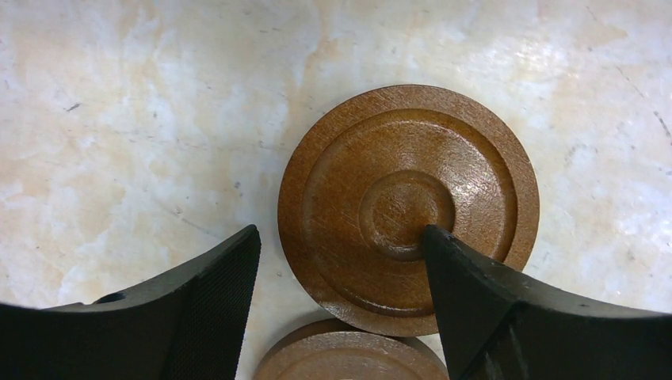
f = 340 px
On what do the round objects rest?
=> On a pale, mottled surface.
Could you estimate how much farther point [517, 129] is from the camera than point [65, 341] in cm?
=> 9.9
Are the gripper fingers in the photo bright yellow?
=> No, they are black.
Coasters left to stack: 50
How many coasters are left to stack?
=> 50 coasters.
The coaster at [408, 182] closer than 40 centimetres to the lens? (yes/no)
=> yes
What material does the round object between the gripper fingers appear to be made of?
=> It appears to be made of wood.
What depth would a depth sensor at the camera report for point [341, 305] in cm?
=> 15.5
